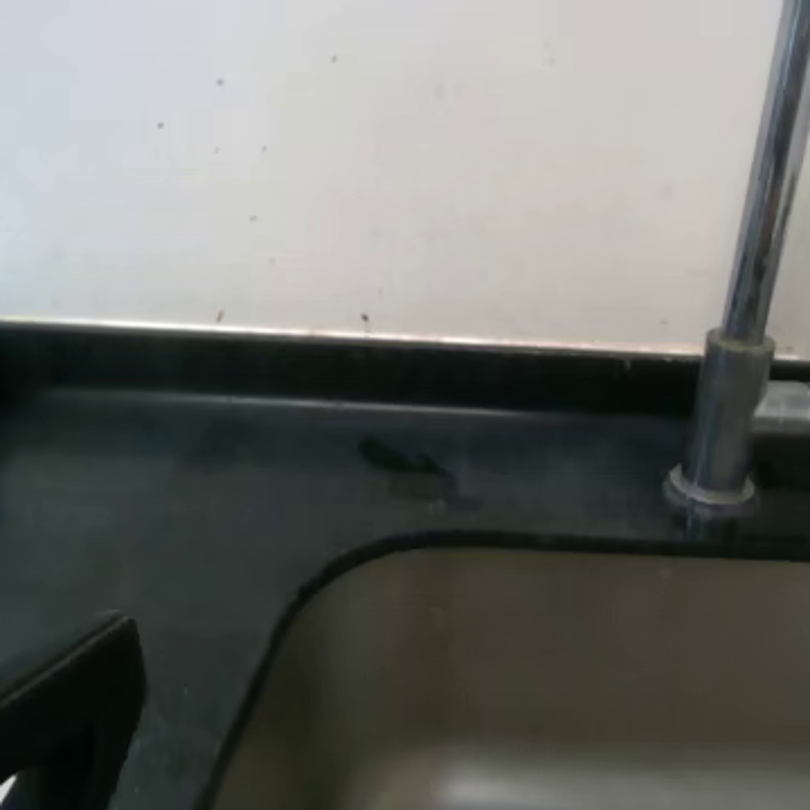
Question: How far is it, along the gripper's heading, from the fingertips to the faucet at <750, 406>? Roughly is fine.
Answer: around 29 cm

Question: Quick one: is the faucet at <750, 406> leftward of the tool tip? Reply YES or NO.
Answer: NO

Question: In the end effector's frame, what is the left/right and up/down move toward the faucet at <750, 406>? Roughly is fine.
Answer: right 13 cm and down 11 cm

